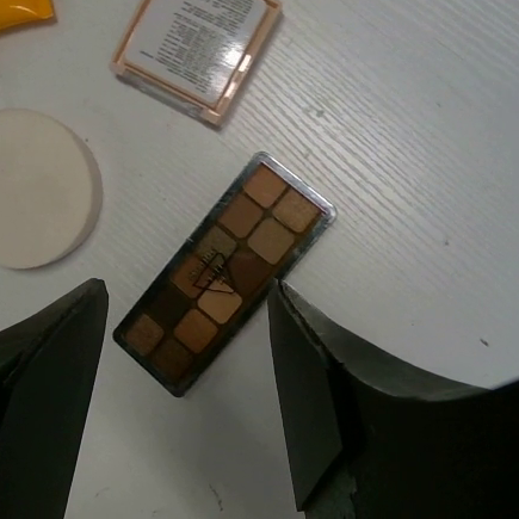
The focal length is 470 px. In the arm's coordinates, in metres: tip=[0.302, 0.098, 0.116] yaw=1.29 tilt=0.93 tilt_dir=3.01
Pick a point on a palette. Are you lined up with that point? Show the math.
Palette: at (269, 217)
Going straight down, the gripper lands at: (230, 276)
Error right in the image ≈ 0.019 m
Error up in the image ≈ 0.031 m
Image right, in the arm's axes = (cos(yaw), sin(yaw)) = (cos(1.29), sin(1.29)) = (0.277, 0.961)
Image up, in the arm's axes = (-sin(yaw), cos(yaw)) = (-0.961, 0.277)
Move = error right × image right + error up × image up = 0.019 × (0.277, 0.961) + 0.031 × (-0.961, 0.277) = (-0.025, 0.027) m
New position = tip + move = (0.302, 0.098) + (-0.025, 0.027) = (0.277, 0.125) m
Distance to move = √((-0.025)² + 0.027²) = 0.037 m
Lined up (within 0.02 m)? 0.037 ≥ 0.02, so no
